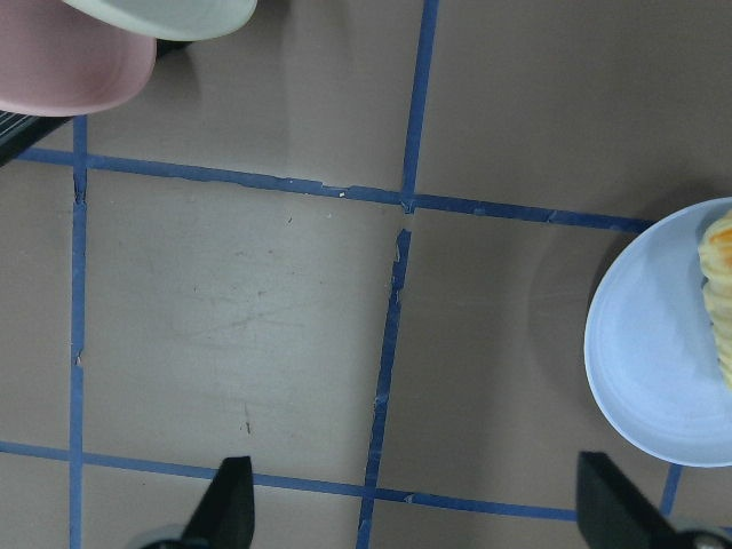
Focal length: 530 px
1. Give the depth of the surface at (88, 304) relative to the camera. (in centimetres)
40.7 centimetres or so.
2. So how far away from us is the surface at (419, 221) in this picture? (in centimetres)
Roughly 38.9 centimetres.
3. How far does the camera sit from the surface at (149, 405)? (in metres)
The depth is 0.424 metres.
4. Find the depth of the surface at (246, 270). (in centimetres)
Approximately 39.9 centimetres.
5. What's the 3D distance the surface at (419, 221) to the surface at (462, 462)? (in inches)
~7.8 inches
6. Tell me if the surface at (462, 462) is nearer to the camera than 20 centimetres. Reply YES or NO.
NO.
